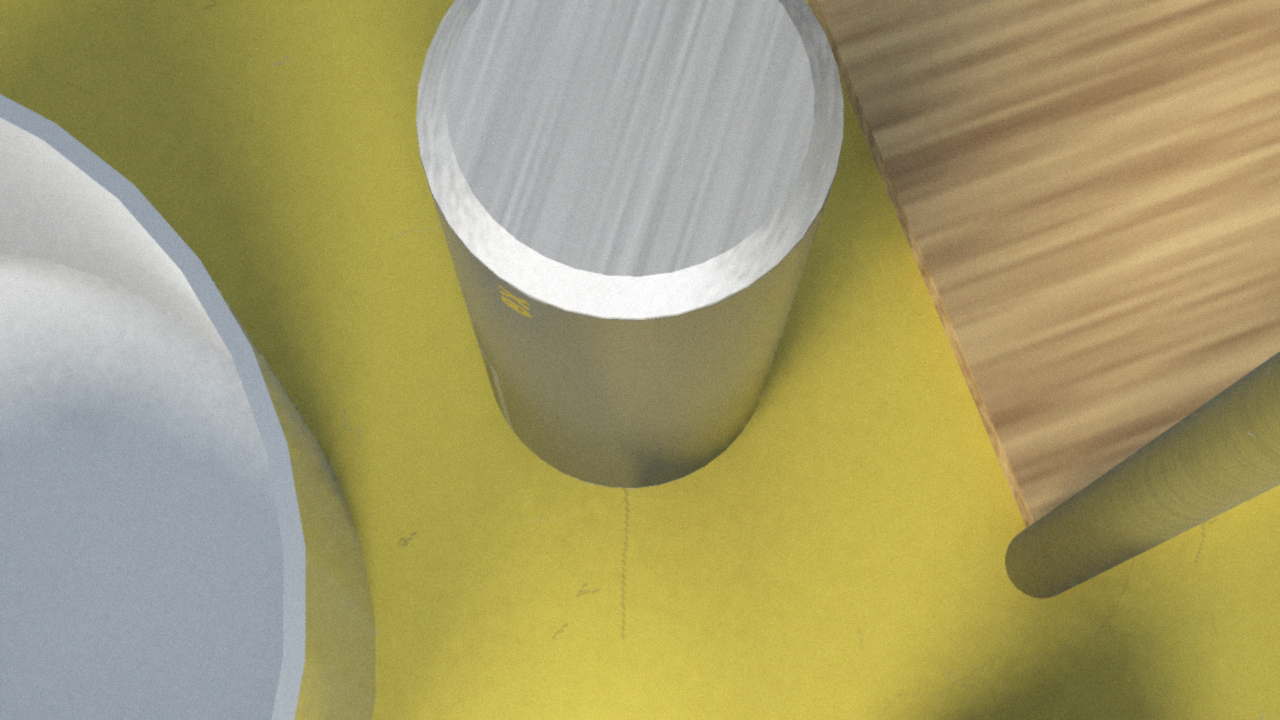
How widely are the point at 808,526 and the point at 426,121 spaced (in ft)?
0.483

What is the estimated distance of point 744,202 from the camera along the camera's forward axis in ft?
0.757

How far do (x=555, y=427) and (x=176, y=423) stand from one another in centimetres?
8.5

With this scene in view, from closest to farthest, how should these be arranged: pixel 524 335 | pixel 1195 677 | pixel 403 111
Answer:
1. pixel 524 335
2. pixel 1195 677
3. pixel 403 111

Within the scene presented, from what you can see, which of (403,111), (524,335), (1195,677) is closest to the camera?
(524,335)

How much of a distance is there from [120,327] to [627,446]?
109 millimetres

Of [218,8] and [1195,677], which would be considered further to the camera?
[218,8]

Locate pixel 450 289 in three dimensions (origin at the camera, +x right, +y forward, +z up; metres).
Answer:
(-0.036, 0.367, 0.013)

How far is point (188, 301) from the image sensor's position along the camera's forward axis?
1.065ft

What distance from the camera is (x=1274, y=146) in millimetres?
367

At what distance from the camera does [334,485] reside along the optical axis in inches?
13.36

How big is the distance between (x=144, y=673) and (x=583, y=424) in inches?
4.08

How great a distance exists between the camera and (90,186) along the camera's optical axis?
281 millimetres

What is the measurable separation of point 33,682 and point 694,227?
0.588 feet

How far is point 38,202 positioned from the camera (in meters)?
0.321

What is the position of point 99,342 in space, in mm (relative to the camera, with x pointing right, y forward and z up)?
(-101, 359, 3)

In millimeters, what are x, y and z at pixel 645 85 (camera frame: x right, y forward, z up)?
(1, 234, 34)

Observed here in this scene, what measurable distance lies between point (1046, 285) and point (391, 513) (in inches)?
5.11

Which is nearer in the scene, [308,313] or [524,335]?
[524,335]

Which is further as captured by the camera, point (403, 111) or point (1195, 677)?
point (403, 111)

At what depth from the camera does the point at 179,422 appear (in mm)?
356

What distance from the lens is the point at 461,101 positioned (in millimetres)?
233

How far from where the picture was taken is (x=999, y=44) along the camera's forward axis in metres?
0.372
